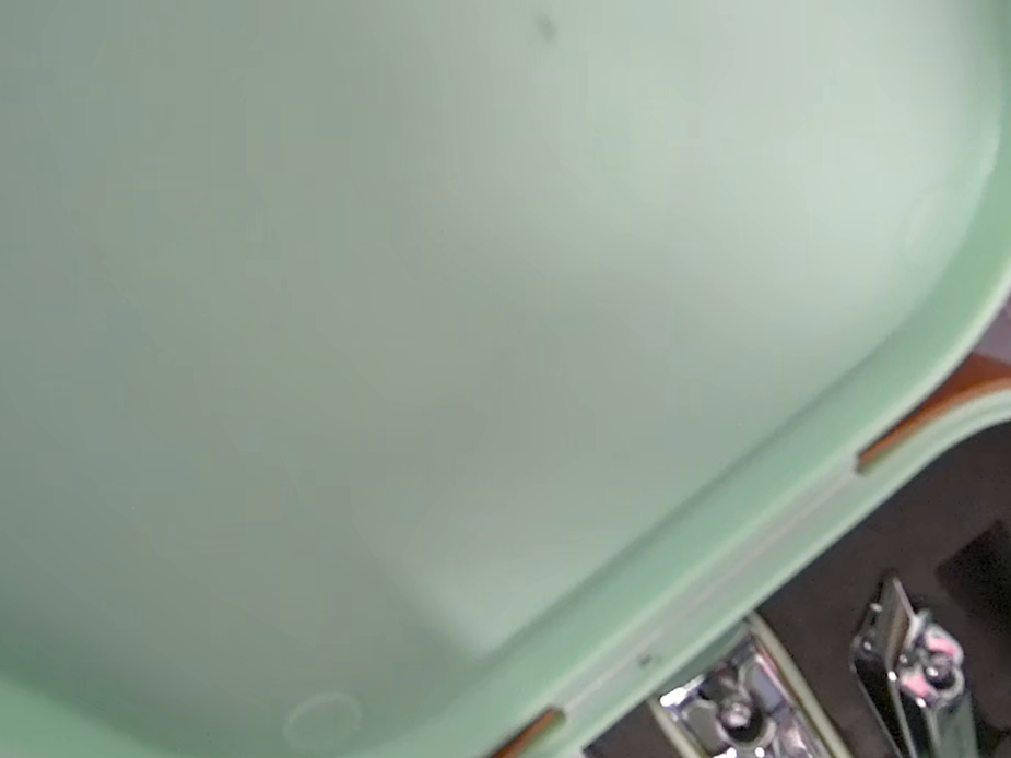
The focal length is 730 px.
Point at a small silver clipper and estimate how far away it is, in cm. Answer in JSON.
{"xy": [908, 654], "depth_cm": 10.9}
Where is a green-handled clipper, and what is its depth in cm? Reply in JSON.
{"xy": [755, 736], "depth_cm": 10.4}
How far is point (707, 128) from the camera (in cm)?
6.7
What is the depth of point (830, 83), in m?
0.068
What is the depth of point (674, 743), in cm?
10.1
